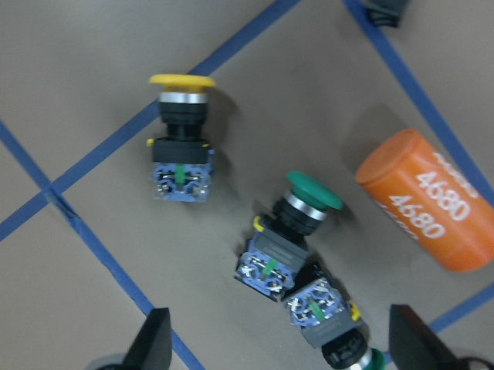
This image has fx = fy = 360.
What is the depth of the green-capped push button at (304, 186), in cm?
21.7
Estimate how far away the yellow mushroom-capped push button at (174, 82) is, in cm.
21.9
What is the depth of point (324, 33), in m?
0.229
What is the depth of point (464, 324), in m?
0.252
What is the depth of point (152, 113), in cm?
24.1
